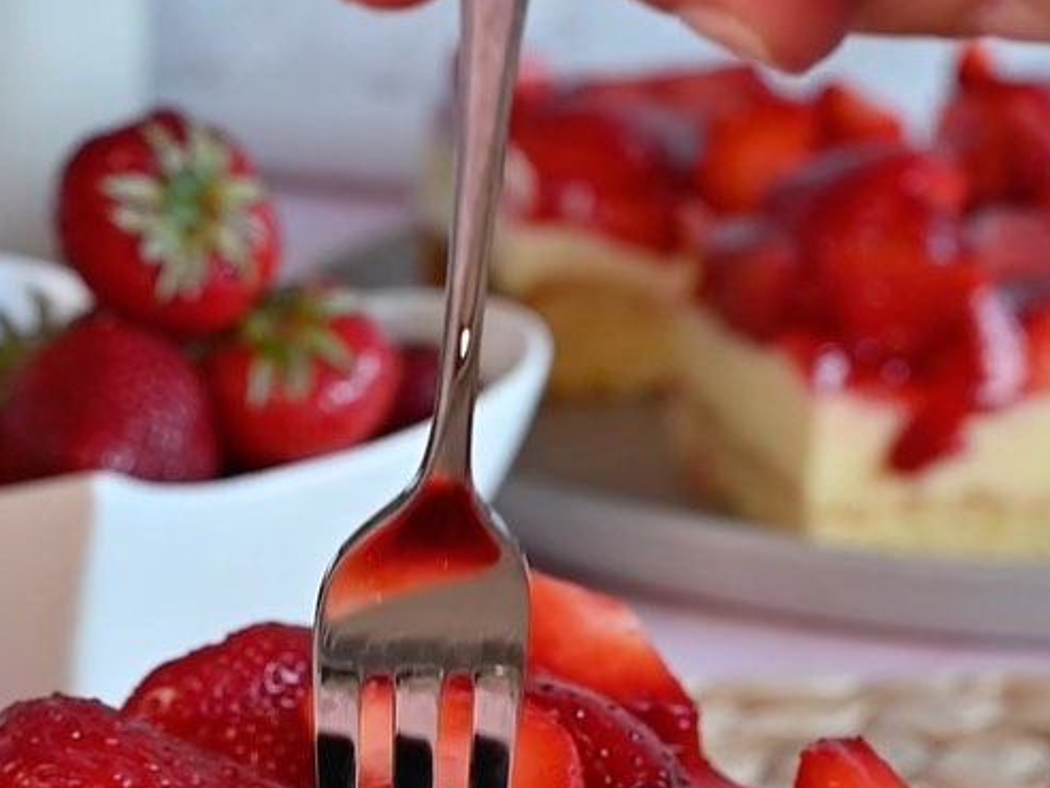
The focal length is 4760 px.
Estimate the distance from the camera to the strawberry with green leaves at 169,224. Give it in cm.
62.3 cm
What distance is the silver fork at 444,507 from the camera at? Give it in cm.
47.3 cm
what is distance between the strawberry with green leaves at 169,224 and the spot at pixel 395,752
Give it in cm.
17.8 cm
